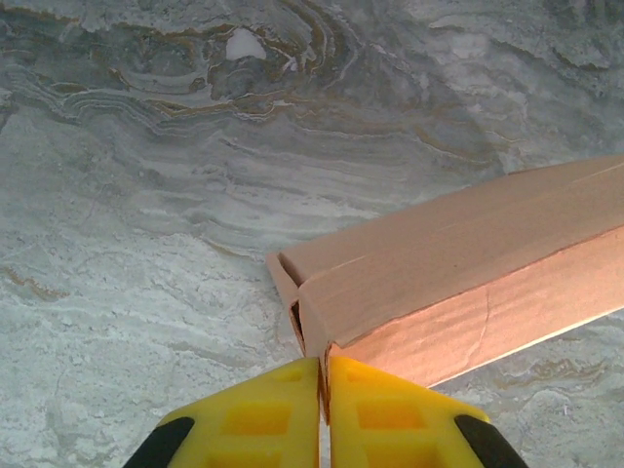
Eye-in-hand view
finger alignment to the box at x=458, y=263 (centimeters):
4 right / 2 up
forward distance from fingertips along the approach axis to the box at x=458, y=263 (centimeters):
3
